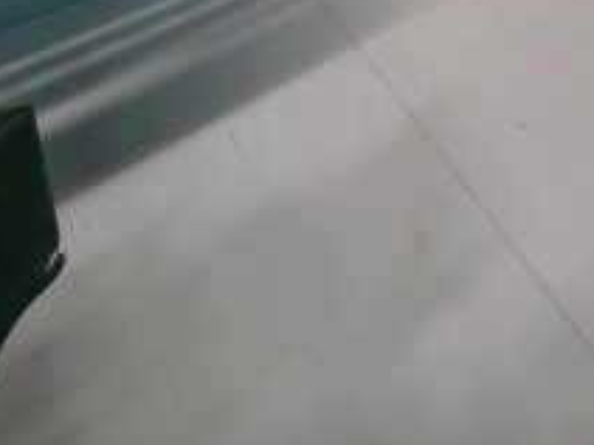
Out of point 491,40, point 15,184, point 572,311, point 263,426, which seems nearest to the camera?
point 15,184

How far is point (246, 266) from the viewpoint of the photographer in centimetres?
12.7

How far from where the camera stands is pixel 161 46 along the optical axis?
13.9 centimetres

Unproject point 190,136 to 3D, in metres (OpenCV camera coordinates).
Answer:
(-0.023, -0.019, 0.133)

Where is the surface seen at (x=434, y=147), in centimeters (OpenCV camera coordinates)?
(3.4, -1.8, 14.7)

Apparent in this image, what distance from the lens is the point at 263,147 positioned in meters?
0.14

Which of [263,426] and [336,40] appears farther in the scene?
[336,40]

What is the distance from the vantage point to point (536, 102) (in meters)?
0.16

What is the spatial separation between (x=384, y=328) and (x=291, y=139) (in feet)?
0.15

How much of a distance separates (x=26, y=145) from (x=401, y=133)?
0.09 metres

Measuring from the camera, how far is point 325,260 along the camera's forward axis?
0.431 ft

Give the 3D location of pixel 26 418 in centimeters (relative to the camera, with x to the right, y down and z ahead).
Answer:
(-4.7, 3.4, 11.0)

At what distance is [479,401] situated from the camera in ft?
0.42

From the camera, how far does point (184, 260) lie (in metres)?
0.12

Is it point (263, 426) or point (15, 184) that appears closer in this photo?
point (15, 184)

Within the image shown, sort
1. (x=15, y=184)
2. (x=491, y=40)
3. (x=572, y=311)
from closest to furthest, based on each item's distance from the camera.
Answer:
(x=15, y=184) < (x=572, y=311) < (x=491, y=40)

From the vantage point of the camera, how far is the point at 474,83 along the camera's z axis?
0.16 metres

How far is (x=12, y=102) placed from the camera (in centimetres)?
12.7

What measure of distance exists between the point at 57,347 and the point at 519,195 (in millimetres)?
108

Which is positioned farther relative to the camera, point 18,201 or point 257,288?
point 257,288

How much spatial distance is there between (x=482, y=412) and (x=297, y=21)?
0.10 m
